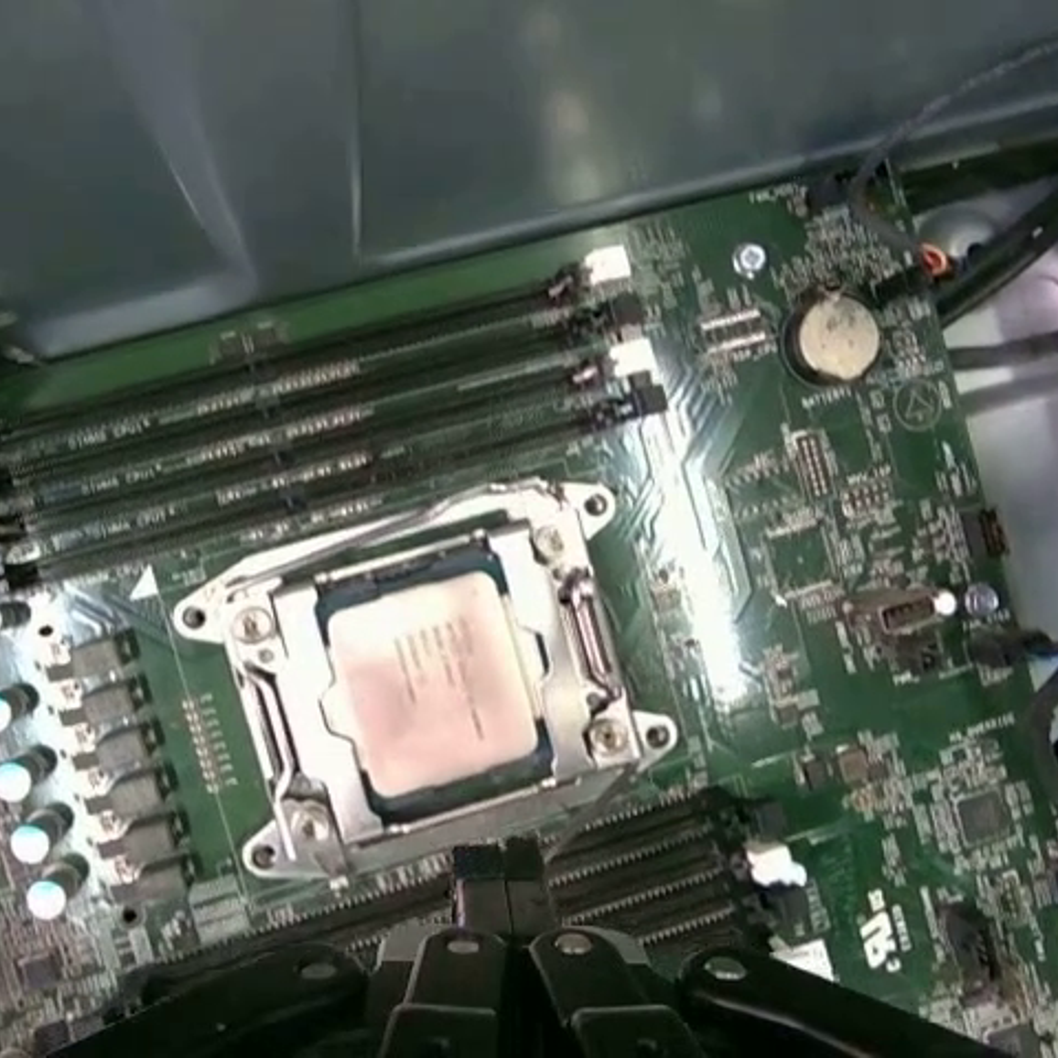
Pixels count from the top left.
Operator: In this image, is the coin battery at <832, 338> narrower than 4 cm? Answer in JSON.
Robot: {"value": true}
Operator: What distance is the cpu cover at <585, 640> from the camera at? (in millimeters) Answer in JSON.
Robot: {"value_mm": 197}
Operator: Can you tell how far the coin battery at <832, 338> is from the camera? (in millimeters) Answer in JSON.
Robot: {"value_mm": 203}
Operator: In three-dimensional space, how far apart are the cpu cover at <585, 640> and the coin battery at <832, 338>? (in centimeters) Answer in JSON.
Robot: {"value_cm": 9.1}
